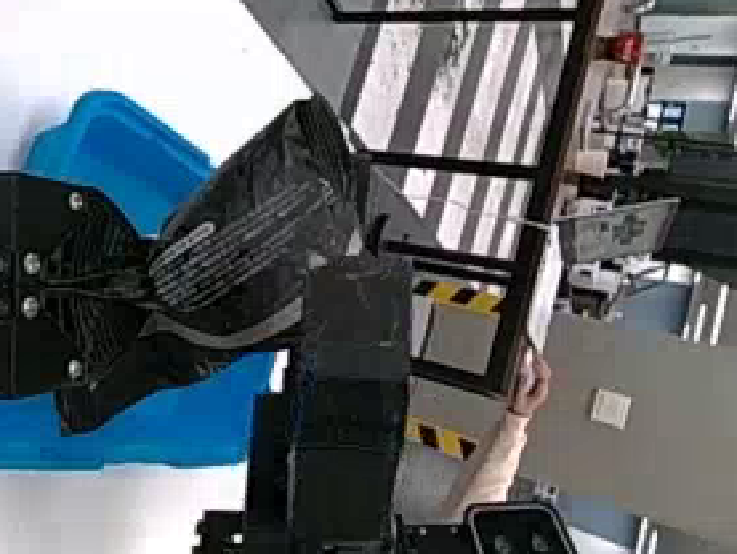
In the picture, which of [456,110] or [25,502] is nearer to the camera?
[25,502]

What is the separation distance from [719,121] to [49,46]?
348.80 inches

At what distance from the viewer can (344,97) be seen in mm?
2368

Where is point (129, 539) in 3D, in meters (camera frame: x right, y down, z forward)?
(-0.226, 0.248, 0.522)

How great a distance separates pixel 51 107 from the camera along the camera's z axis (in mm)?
387

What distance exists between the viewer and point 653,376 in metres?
2.367

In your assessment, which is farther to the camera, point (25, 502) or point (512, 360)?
point (512, 360)

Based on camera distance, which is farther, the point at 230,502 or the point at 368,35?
the point at 368,35

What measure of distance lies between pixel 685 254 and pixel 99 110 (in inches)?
70.49

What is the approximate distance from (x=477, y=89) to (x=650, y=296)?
15.645 ft

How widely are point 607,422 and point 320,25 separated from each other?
6.253ft

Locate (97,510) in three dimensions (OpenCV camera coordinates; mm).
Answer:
(-237, 204, 481)

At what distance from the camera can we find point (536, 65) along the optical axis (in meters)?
5.484

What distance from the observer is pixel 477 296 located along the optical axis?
282.6 cm

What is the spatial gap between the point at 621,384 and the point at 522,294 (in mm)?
1337

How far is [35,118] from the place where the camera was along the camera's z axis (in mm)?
378

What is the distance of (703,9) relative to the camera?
825.3 centimetres

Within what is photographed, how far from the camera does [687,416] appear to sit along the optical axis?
7.456ft

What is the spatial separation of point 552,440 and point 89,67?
2.383m

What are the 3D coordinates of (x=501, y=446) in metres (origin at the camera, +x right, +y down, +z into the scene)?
(0.307, 0.396, 1.360)

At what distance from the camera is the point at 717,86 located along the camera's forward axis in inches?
306.33

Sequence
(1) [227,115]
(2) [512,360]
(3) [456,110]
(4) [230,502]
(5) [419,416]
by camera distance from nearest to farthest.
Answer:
(1) [227,115]
(4) [230,502]
(2) [512,360]
(5) [419,416]
(3) [456,110]

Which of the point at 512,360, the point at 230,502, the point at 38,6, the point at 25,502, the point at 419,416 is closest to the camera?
the point at 38,6
